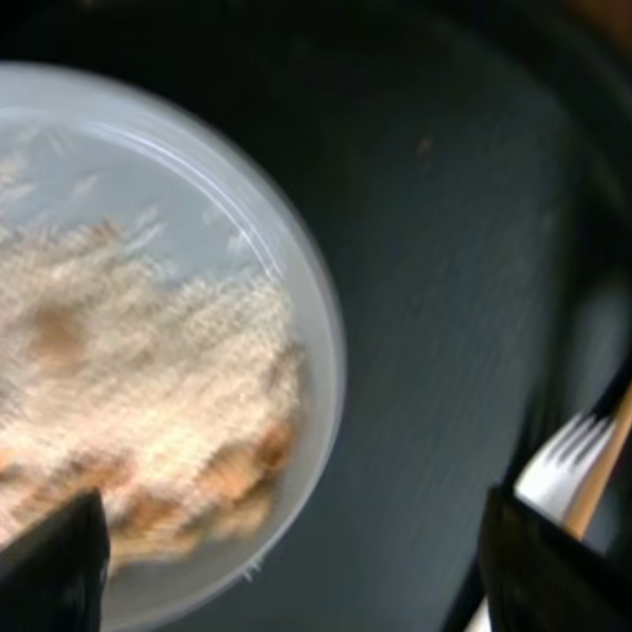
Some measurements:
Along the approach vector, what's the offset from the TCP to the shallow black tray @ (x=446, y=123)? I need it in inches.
Roughly 5.1 in.
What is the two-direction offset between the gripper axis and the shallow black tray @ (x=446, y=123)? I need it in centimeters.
Right: 5.0 cm, then up: 4.6 cm.
